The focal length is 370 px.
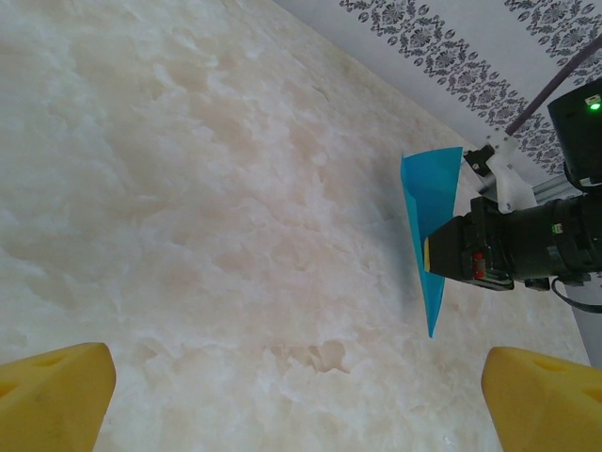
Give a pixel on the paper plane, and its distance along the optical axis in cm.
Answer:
[431, 202], 39.1 cm

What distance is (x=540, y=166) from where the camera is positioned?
0.780 meters

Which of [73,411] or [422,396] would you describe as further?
[422,396]

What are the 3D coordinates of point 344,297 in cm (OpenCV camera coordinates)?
(4.7, 6.3, 34.6)

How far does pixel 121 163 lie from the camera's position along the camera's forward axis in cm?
26.7

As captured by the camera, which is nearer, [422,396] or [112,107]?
[112,107]

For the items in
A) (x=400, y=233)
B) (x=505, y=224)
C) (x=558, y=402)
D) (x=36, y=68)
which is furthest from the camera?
(x=400, y=233)

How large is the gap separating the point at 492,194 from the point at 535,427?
0.291 metres

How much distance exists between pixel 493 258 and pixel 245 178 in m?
0.214

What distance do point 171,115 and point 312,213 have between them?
0.155 m

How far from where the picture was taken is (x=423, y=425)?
1.128 ft

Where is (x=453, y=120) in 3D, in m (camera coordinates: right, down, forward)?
(0.287, -0.196, 0.663)

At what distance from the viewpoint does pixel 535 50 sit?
55.7 cm

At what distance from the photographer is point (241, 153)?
0.339m

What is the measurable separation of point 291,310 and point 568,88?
0.633 metres

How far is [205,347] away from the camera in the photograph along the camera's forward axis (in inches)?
9.91

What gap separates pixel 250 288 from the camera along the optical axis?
0.954 feet

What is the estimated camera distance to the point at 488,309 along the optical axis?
0.497 metres
